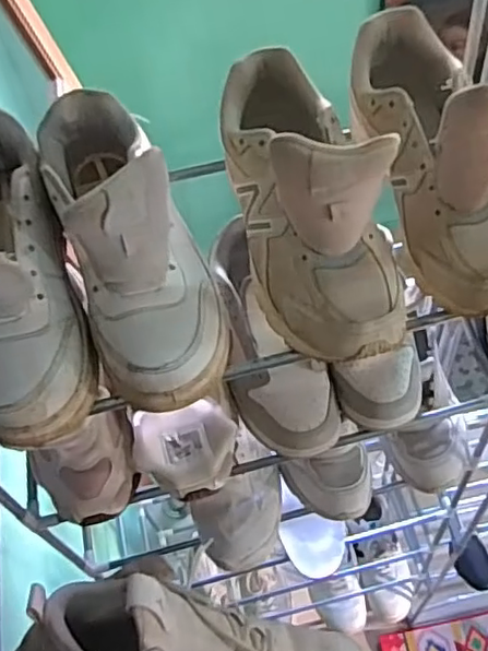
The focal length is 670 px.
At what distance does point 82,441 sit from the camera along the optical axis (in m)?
0.593

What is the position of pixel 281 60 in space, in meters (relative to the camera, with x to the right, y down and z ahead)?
(0.030, -0.199, 0.539)

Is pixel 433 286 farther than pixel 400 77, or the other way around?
pixel 400 77

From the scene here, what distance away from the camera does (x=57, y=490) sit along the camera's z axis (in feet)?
2.009

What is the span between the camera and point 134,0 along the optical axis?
1551mm

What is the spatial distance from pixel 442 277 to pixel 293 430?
7.97 inches

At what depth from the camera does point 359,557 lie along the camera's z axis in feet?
4.509

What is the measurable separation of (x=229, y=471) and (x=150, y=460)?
0.124m

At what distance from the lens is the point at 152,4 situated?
1.572 m

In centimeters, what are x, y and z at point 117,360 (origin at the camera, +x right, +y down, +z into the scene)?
(-8.3, 2.5, 45.2)

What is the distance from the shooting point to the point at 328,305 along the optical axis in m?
0.453

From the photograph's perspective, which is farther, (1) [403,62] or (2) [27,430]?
(1) [403,62]

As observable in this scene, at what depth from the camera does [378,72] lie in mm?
571

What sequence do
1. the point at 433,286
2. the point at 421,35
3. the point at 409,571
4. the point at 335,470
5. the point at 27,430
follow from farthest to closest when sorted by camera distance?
the point at 409,571, the point at 335,470, the point at 421,35, the point at 433,286, the point at 27,430

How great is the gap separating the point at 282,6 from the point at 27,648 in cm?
150.4

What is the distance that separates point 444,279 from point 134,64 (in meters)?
1.328

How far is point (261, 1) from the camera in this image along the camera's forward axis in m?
1.617

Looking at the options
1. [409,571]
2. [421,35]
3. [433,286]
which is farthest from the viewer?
[409,571]

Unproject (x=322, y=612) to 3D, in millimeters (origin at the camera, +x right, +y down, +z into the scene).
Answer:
(164, 604, 1338)

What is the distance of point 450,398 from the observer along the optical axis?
2.557 ft

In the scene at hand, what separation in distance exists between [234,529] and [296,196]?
0.430 metres

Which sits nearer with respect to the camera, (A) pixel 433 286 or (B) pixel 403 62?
(A) pixel 433 286

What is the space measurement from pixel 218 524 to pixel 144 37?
1.233m
